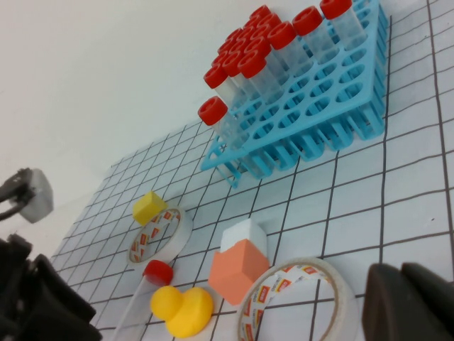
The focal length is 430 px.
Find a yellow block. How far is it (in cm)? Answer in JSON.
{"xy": [149, 207], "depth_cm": 56.0}
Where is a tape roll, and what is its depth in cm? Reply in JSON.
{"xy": [299, 299], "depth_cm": 32.3}
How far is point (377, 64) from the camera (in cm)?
41.8
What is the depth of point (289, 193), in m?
0.421
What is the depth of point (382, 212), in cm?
33.0
